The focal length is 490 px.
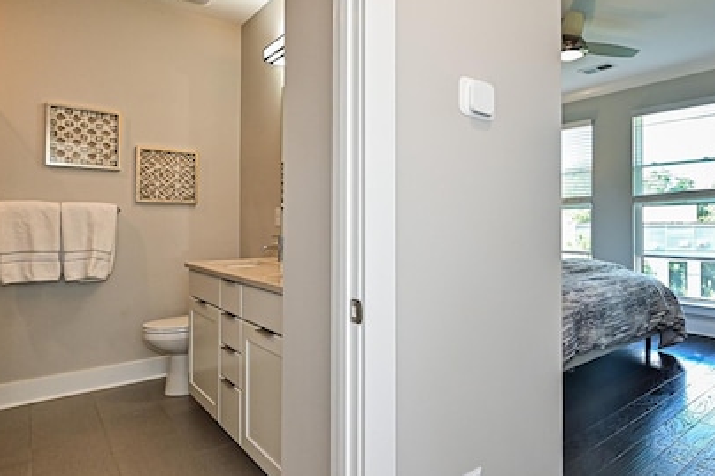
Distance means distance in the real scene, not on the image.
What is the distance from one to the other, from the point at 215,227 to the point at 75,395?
136 cm

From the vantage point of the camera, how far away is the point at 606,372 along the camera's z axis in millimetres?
3345

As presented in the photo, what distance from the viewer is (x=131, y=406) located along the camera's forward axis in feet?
10.5

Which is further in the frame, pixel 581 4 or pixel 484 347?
pixel 581 4

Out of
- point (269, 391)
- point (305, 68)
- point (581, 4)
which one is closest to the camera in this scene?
point (305, 68)

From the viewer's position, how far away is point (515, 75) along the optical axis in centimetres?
142

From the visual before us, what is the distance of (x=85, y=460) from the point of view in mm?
2504

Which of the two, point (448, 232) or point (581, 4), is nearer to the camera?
point (448, 232)

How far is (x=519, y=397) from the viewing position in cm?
147

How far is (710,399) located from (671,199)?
8.05ft

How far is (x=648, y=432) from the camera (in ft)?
7.75

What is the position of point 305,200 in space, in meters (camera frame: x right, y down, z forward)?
(-0.15, -0.12, 1.54)

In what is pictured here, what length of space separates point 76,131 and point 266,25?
1414 millimetres

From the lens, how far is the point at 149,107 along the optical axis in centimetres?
364

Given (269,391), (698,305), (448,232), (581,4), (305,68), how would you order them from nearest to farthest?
(448,232) → (305,68) → (269,391) → (581,4) → (698,305)

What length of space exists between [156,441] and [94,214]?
1.51 m

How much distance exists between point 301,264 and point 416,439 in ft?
2.02

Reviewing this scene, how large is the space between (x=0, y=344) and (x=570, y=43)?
403 centimetres

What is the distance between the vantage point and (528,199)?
1.48 meters

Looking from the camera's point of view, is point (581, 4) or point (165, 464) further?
point (581, 4)

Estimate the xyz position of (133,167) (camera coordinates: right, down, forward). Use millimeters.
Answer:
(-1498, -501, 3617)

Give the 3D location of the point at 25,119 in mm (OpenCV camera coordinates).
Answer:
(-1977, -737, 3286)

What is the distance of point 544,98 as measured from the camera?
151 centimetres
